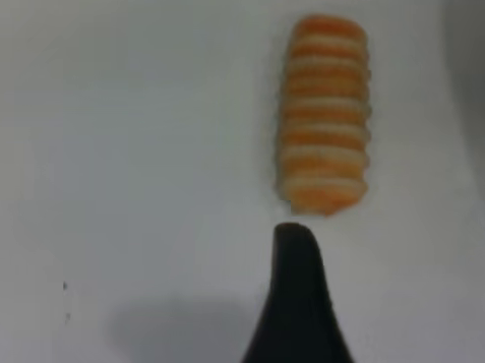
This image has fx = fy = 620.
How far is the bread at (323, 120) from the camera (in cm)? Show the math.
Physical span ≈ 14.9 cm
Endpoints: (319, 214), (329, 15)
Apparent span = sqrt((329 - 319)^2 + (214 - 15)^2) = 199 px
Depth = focal length * physical span / apparent span = 620 * 14.9 / 199 = 46.4 cm
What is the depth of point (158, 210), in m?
0.460
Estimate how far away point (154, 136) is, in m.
0.478
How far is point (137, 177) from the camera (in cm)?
46.9
